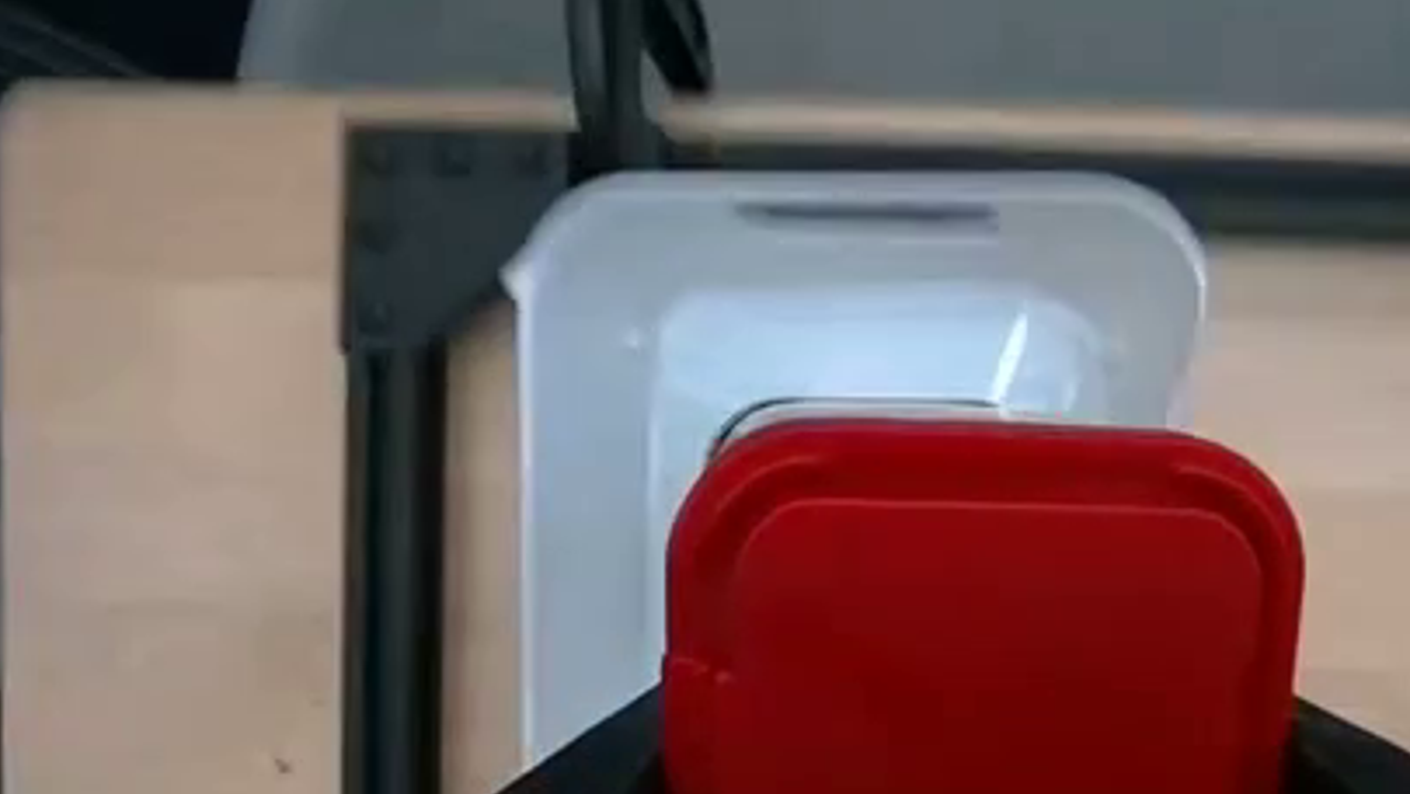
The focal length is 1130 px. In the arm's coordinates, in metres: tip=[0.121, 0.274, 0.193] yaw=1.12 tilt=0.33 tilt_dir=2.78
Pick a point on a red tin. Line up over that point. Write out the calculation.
Red tin: at (980, 778)
Going straight down, the gripper lands at: (945, 744)
Error right in the image ≈ 0.001 m
Error up in the image ≈ 0.002 m
Image right, in the arm's axes = (cos(yaw), sin(yaw)) = (cos(1.12), sin(1.12)) = (0.436, 0.900)
Image up, in the arm's axes = (-sin(yaw), cos(yaw)) = (-0.900, 0.436)
Move = error right × image right + error up × image up = 0.001 × (0.436, 0.900) + 0.002 × (-0.900, 0.436) = (-0.001, 0.002) m
Target = tip + move = (0.121, 0.274) + (-0.001, 0.002) = (0.120, 0.276) m
Distance to move = √((-0.001)² + 0.002²) = 0.002 m
Lined up before moving (within 0.02 m)? 0.002 < 0.02, so yes
